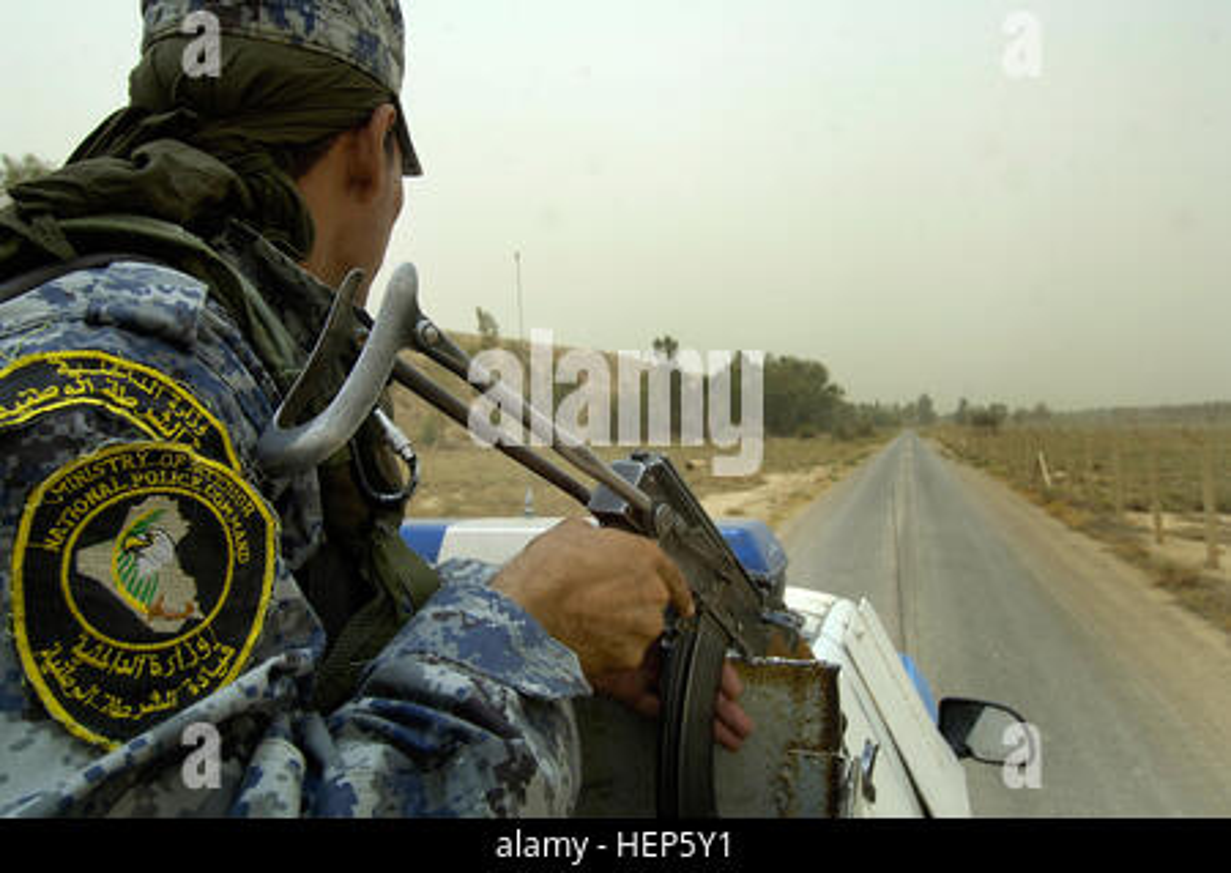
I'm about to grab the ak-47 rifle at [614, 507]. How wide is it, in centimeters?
Roughly 6.0 cm
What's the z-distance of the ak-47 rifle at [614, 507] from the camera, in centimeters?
Roughly 104.6 cm
